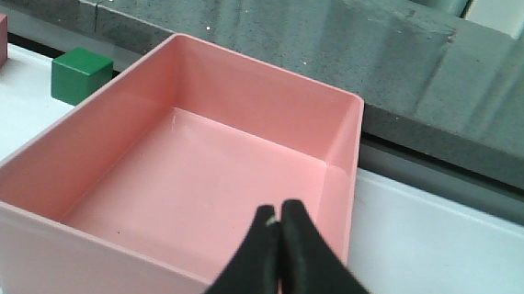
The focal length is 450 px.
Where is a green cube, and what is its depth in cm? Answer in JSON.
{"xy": [80, 71], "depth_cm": 50.9}
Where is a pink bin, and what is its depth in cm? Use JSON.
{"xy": [119, 213], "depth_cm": 40.7}
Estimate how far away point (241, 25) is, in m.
0.644
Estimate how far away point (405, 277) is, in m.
0.447
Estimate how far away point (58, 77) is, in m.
0.519
